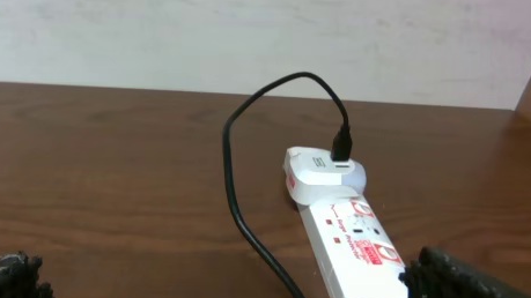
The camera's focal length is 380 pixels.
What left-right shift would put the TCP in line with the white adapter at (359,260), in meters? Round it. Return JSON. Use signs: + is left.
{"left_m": -0.11}
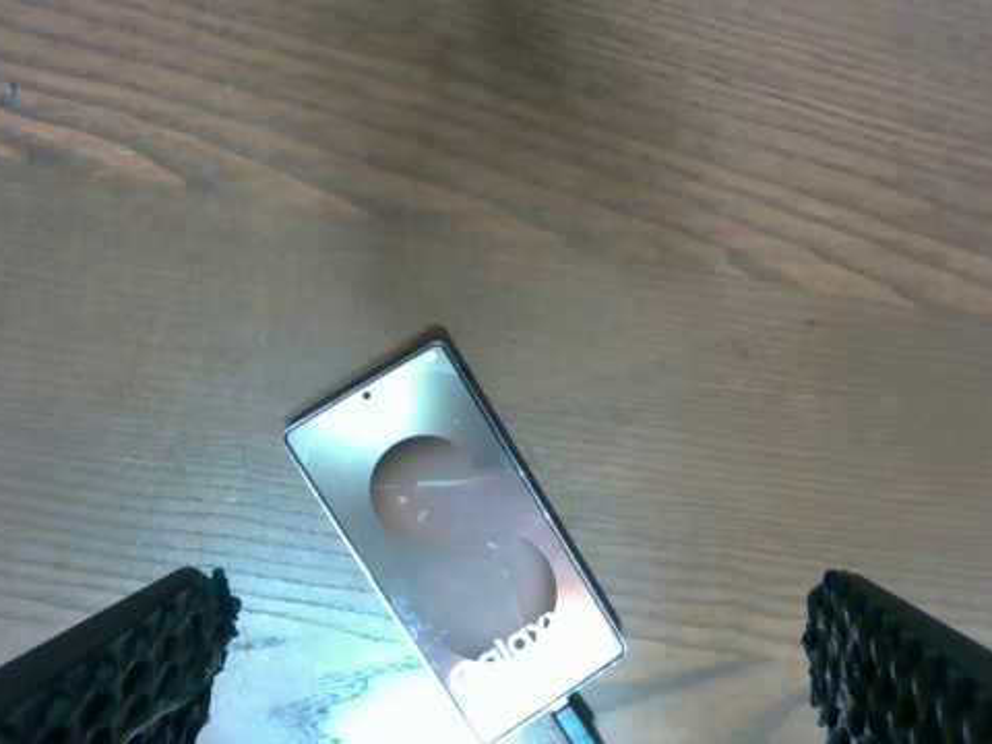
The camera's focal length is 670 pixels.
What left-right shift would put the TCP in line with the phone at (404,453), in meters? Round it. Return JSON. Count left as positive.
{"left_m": 0.05}
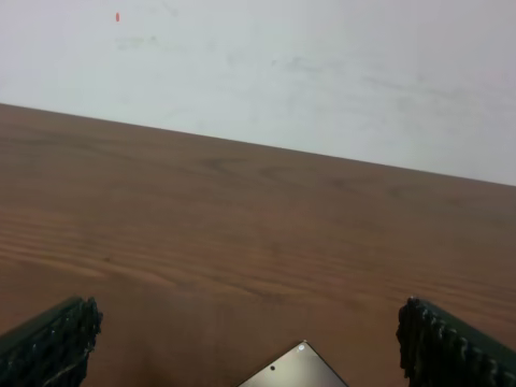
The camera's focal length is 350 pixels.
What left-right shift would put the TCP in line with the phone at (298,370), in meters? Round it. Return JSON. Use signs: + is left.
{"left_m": -0.04}
